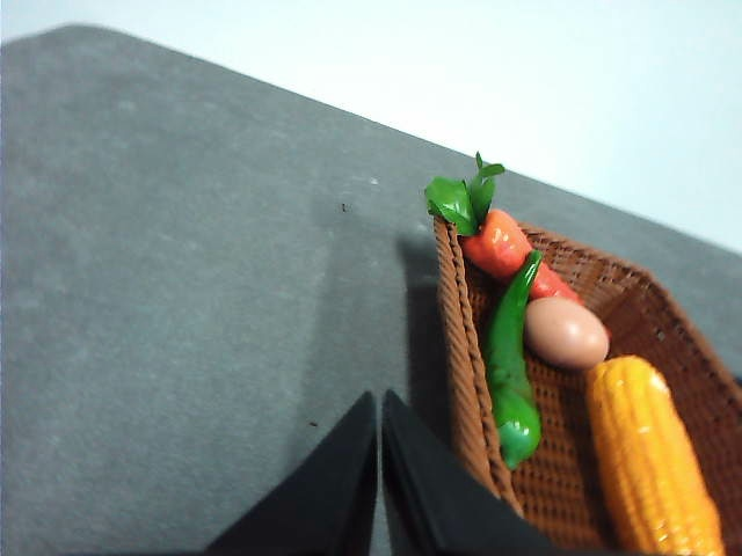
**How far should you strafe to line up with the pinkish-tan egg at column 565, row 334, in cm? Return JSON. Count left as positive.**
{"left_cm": -12.0}

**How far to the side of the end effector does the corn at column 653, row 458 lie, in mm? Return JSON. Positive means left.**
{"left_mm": -131}

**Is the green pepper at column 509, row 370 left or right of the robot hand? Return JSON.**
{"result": "right"}

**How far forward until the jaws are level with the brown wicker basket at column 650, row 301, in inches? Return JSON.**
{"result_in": 10.9}

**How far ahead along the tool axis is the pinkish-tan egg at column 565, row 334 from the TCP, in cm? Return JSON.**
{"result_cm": 20.5}

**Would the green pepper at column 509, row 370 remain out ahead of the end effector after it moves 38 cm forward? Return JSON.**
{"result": false}

